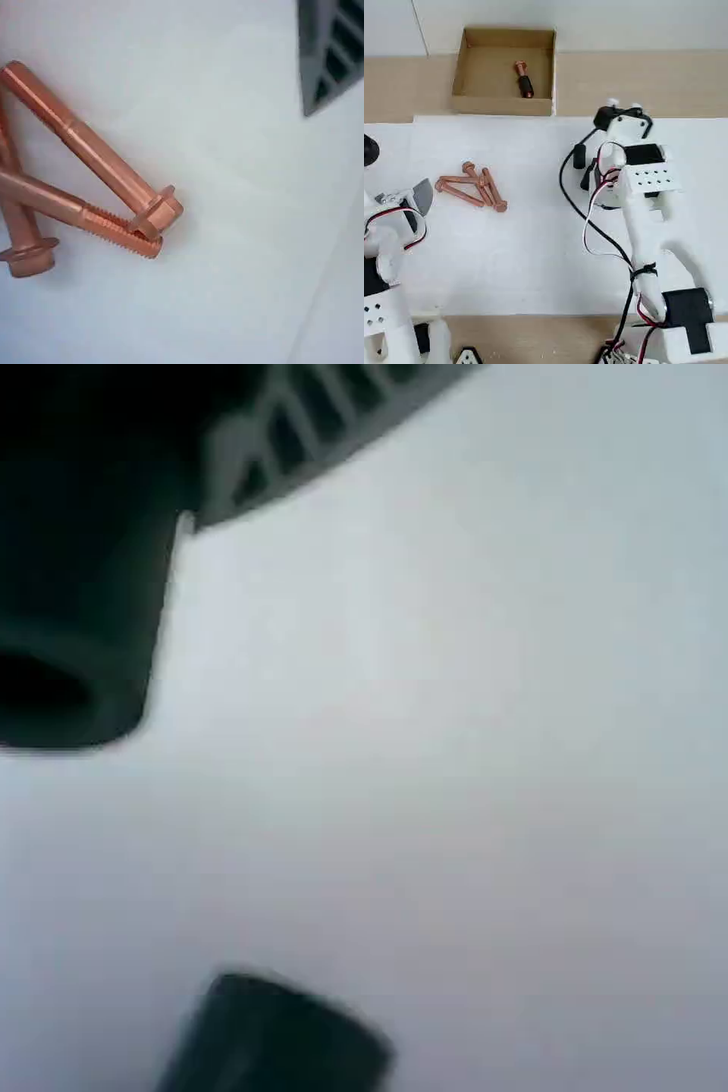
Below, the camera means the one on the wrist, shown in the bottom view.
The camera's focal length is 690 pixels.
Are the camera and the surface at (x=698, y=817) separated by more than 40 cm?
No
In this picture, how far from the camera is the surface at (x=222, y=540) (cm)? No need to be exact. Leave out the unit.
17
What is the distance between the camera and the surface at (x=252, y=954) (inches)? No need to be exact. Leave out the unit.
8
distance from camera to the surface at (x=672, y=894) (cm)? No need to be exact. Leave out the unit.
19
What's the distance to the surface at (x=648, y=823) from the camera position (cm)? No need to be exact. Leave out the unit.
18
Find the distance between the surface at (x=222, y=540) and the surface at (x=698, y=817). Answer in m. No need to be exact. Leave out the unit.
0.14
